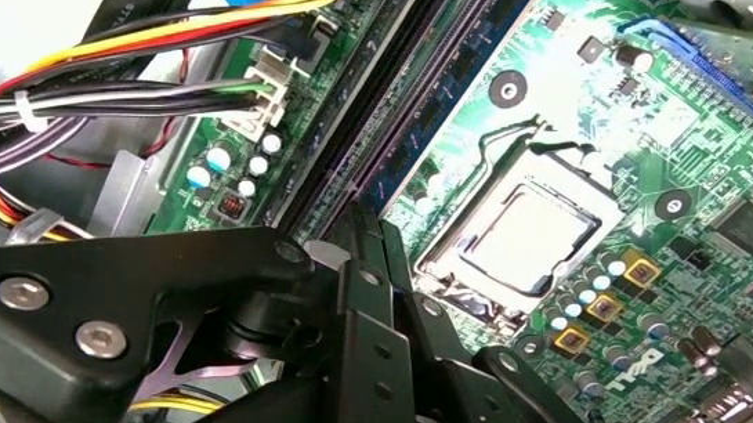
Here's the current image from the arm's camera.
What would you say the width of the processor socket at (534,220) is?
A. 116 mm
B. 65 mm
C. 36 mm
B

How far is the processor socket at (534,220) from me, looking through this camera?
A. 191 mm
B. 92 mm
A

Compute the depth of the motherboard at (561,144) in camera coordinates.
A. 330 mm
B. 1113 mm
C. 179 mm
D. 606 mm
C

